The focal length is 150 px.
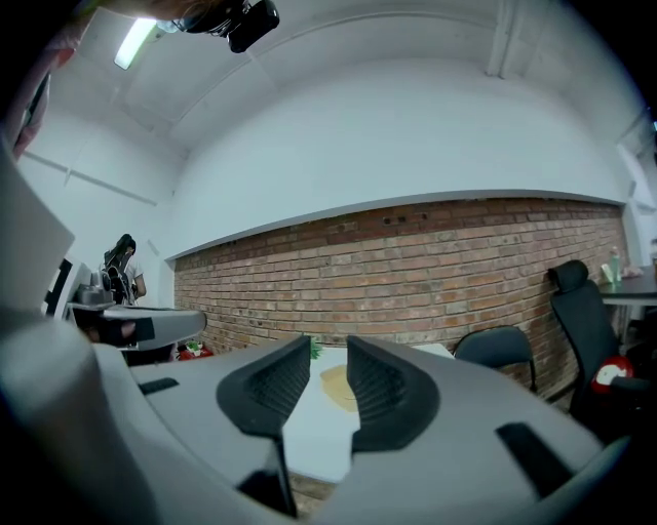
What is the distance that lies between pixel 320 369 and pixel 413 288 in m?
0.53

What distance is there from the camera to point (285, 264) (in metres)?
0.89

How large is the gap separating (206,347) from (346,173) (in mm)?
1702

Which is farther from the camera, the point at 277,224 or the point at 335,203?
the point at 277,224

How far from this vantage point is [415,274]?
662 millimetres

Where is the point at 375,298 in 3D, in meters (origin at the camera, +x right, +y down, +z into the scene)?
(0.223, 0.182, 0.705)

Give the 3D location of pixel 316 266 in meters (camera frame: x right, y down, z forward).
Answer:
(-0.060, 0.030, 0.826)

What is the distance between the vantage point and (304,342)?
9.9 centimetres

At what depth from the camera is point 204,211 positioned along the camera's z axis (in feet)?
3.51

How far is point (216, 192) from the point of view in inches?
41.43

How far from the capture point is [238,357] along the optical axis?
0.07 metres

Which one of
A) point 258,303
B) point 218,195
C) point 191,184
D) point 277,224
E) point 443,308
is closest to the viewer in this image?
point 443,308

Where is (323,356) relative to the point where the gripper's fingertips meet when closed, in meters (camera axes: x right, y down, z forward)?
(-0.011, 0.377, 0.524)

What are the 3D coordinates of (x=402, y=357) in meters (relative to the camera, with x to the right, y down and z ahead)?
(0.039, 0.051, 0.069)

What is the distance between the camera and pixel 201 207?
110.5 centimetres

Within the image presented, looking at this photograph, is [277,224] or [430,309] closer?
[430,309]

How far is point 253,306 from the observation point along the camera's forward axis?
930mm

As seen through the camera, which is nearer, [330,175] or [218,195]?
[330,175]

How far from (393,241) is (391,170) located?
33.5cm

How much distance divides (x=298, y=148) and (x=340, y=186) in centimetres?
43.7

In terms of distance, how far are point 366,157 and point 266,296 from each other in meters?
0.96

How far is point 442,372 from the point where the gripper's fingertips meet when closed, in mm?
81

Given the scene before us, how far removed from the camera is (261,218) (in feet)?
2.70

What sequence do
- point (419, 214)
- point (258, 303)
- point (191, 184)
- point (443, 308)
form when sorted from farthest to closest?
1. point (191, 184)
2. point (258, 303)
3. point (419, 214)
4. point (443, 308)

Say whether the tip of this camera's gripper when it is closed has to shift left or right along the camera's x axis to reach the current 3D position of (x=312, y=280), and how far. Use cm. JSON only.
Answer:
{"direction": "left", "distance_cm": 7.5}

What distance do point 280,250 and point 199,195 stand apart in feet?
3.66

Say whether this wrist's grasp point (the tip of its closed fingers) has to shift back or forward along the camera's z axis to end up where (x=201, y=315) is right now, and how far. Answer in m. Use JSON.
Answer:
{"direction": "forward", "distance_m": 0.025}
